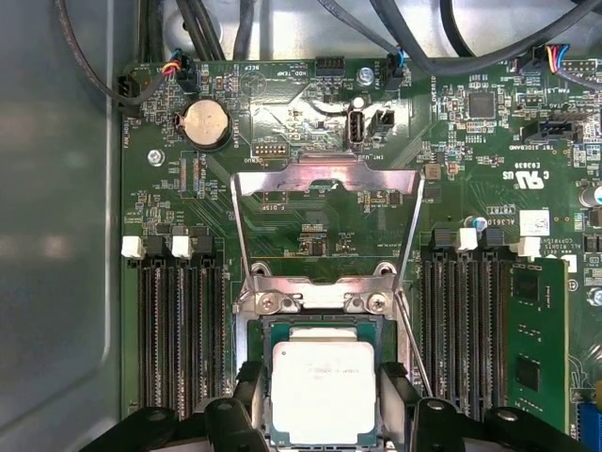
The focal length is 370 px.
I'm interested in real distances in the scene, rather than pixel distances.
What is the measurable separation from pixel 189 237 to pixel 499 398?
0.147 metres

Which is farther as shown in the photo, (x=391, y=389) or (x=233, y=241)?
(x=233, y=241)

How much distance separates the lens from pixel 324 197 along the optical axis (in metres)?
0.166

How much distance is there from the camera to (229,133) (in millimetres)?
165

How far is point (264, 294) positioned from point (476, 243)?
0.089 meters

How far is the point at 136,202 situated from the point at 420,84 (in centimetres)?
13.8

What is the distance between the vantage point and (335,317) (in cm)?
16.0

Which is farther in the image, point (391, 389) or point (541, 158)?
point (541, 158)

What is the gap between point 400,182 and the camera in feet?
0.537

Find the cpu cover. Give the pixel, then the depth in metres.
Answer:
(324, 171), 0.165 metres

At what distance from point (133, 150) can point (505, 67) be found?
0.172m

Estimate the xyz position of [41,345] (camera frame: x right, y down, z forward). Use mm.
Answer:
(-84, 38, 121)

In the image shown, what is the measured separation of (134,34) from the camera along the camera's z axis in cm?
18.1

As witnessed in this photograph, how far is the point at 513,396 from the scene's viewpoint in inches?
5.95

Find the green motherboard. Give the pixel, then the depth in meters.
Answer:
(310, 103), 0.167 meters

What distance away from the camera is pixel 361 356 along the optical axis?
153 mm

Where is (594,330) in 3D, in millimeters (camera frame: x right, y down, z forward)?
(130, 44, 161)

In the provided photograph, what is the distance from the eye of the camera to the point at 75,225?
139mm
